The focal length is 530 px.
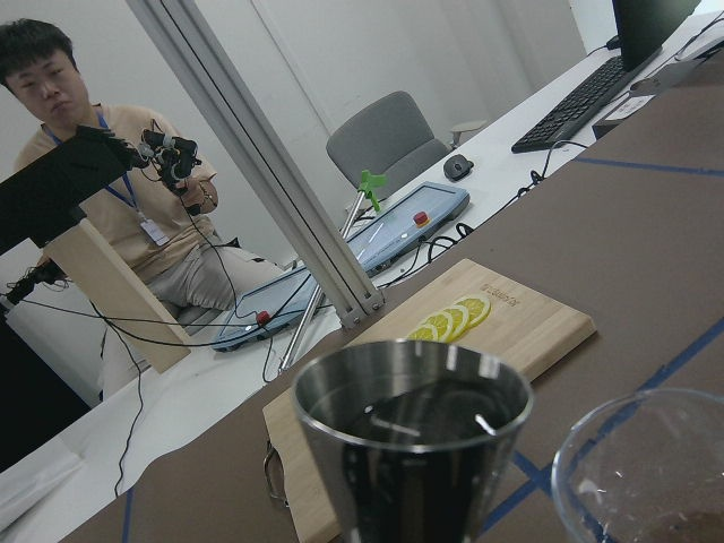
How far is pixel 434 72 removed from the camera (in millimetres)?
2744

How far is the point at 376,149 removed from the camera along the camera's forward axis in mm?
2106

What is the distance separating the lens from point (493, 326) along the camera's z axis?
1.795ft

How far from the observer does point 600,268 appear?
558mm

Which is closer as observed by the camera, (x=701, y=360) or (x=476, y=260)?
(x=701, y=360)

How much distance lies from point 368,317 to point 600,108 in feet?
2.694

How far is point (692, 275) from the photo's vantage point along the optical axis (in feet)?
1.576

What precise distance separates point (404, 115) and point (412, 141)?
10.8 cm

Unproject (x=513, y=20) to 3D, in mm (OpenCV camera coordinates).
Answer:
(689, -1162, 2407)

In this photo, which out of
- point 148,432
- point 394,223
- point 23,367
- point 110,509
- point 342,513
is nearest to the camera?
point 342,513

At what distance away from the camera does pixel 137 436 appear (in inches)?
42.81

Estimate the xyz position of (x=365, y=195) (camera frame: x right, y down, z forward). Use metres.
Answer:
(0.008, -0.202, 1.336)

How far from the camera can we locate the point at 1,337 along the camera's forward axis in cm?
219.8

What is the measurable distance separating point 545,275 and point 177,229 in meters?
1.346

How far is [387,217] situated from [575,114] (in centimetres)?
48.3

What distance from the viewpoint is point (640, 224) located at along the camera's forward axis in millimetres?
583

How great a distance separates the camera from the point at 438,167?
1.449m

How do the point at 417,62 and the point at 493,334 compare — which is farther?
the point at 417,62

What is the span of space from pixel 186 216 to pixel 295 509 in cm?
136.8

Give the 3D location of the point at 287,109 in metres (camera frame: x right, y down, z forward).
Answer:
(-0.359, -0.795, 2.527)

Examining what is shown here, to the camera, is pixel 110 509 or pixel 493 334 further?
pixel 110 509

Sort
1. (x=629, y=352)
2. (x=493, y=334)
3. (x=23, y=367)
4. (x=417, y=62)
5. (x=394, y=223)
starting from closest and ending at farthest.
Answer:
(x=629, y=352), (x=493, y=334), (x=394, y=223), (x=23, y=367), (x=417, y=62)

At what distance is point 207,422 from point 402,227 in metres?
0.555
